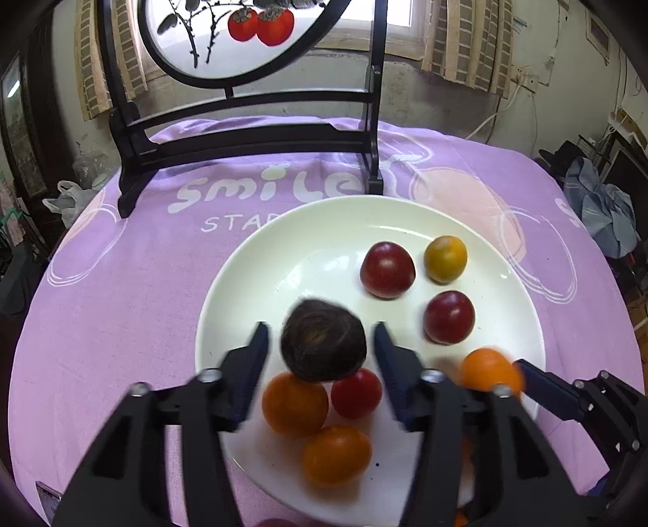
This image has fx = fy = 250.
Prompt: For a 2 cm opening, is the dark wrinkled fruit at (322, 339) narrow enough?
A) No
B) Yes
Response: A

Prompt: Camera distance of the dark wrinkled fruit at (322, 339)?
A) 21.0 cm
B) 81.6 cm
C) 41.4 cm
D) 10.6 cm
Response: D

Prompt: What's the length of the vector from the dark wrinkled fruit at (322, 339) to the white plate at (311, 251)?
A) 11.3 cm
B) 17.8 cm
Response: A

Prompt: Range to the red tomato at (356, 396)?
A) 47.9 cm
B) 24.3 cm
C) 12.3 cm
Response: C

